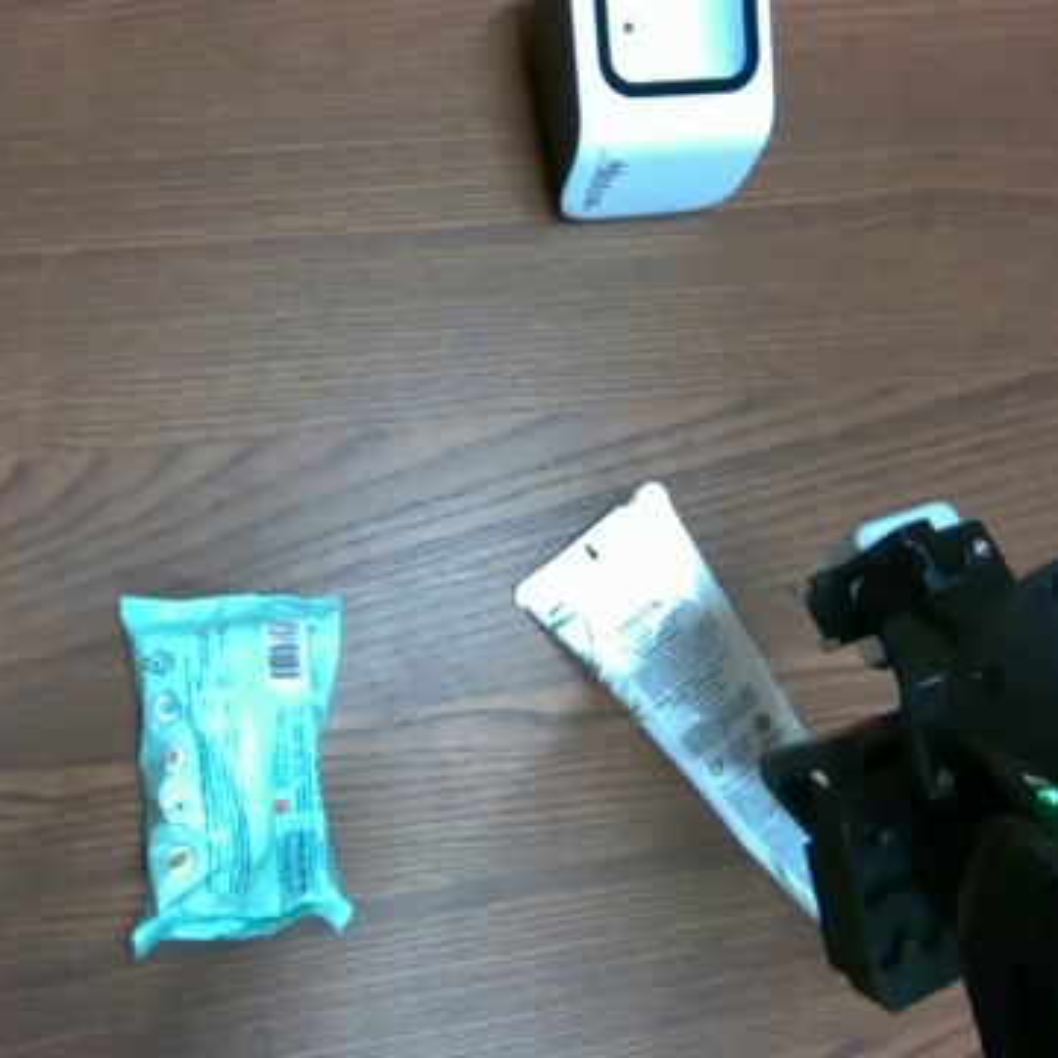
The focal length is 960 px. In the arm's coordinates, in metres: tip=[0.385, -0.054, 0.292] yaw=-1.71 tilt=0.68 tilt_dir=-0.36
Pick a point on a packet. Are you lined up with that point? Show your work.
Packet: at (236, 656)
Where the gripper would land if lowered straight down: (309, 768)
Gap right in the image: about -0.030 m
Gap up in the image: about 0.042 m
Image right, in the arm's axes = (cos(yaw), sin(yaw)) = (cos(-1.71), sin(-1.71)) = (-0.139, -0.990)
Image up, in the arm's axes = (-sin(yaw), cos(yaw)) = (0.990, -0.139)
Move = gap right * image right + gap up * image up = -0.030 * (-0.139, -0.990) + 0.042 * (0.990, -0.139) = (0.046, 0.024) m
New position = tip + move = (0.385, -0.054) + (0.046, 0.024) = (0.431, -0.030) m
Distance to move = sqrt(0.046^2 + 0.024^2) = 0.052 m
Lined up (within 0.02 m)? 0.052 >= 0.02, so no
